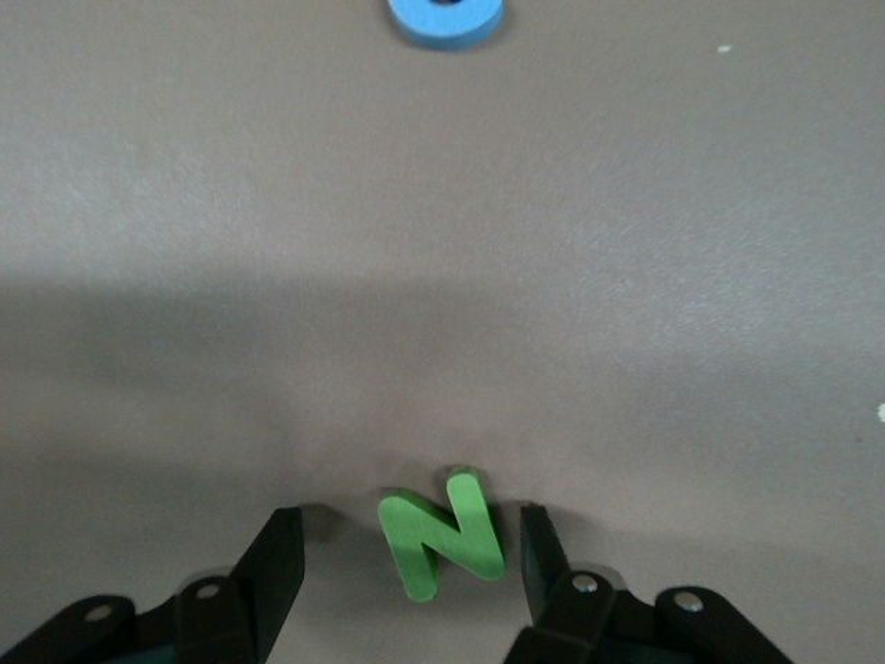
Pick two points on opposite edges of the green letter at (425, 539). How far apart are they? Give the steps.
Real size ≈ 2.9 cm
Endpoints: (391, 551), (490, 519)
Apparent size = √((490 - 391)² + (551 - 519)²) = 104 px
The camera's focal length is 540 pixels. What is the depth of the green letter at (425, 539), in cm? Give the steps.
Depth = focal length × real size / apparent size = 540 × 2.9 / 104 = 15.1 cm
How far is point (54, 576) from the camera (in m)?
0.163
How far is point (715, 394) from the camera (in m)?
0.149
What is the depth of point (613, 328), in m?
0.150
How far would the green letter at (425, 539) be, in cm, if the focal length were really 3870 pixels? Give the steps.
Depth = focal length × real size / apparent size = 3870 × 2.9 / 104 = 107.9 cm
